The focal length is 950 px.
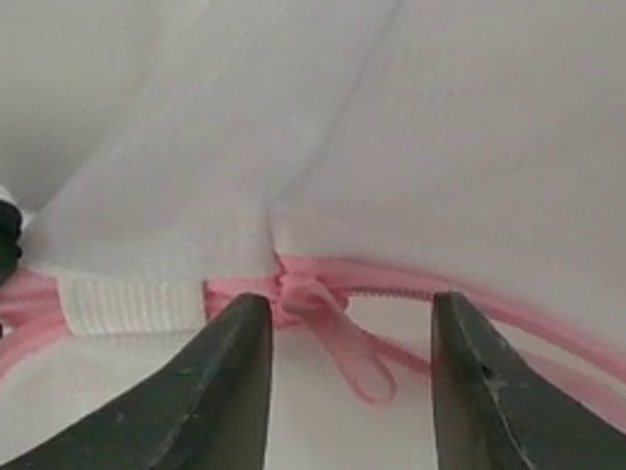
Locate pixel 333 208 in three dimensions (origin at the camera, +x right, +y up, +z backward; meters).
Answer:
(0.004, 0.005, -0.161)

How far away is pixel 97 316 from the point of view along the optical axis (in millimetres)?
161

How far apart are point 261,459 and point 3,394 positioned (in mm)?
64

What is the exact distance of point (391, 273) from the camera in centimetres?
15.8

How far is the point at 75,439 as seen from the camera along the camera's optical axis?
0.294ft

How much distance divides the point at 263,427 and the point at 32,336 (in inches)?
2.27

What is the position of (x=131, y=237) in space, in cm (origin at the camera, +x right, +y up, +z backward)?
(-3.0, 0.0, -15.9)

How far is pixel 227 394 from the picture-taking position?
10.2cm

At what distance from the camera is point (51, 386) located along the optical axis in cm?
17.1

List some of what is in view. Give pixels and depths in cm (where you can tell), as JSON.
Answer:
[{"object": "mesh dome", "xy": [545, 75]}, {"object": "pink zip pull ribbon", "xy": [340, 324], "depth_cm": 15.8}]

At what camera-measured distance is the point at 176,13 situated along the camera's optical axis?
0.537 m

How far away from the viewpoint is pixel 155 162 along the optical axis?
0.171 meters

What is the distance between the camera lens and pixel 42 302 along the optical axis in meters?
0.164
